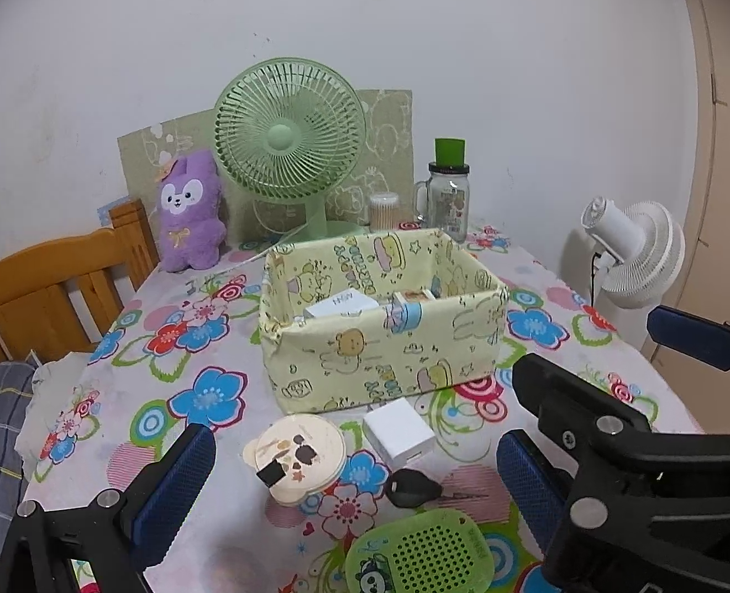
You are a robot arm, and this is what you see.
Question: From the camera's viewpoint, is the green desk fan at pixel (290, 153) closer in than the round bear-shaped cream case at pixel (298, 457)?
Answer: nope

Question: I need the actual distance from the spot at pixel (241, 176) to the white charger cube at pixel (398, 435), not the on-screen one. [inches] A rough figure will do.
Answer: 16 inches

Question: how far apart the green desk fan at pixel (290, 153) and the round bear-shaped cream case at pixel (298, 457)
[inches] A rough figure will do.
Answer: 14 inches

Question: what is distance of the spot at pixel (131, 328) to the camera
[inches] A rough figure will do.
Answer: 16 inches

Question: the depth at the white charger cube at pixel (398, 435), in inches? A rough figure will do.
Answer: 9 inches

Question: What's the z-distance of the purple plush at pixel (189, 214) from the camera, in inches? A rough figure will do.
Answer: 21 inches

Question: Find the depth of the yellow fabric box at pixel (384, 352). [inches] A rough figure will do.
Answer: 10 inches

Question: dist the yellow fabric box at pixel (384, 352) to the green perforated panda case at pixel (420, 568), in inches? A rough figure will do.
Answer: 6 inches

